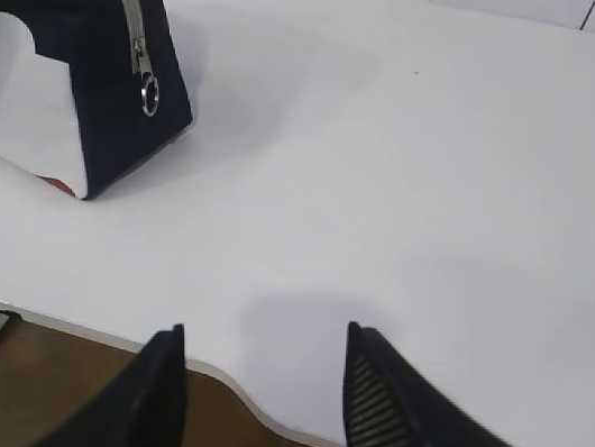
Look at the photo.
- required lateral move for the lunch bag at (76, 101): left
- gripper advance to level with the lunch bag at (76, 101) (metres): 0.294
